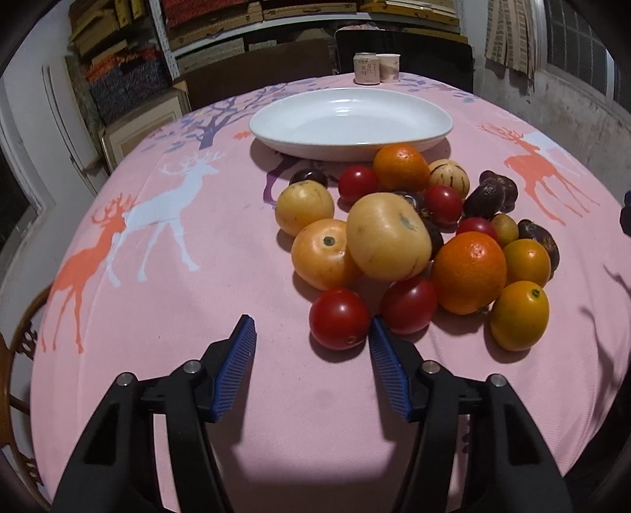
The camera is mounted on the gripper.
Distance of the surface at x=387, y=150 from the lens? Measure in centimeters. 16.7 cm.
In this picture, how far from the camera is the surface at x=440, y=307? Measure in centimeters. 12.4 cm.
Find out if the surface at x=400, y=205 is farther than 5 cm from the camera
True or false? True.
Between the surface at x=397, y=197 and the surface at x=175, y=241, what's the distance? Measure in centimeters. 18.0 cm.
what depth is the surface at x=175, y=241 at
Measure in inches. 7.4 in.
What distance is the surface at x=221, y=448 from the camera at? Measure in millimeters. 88 mm.
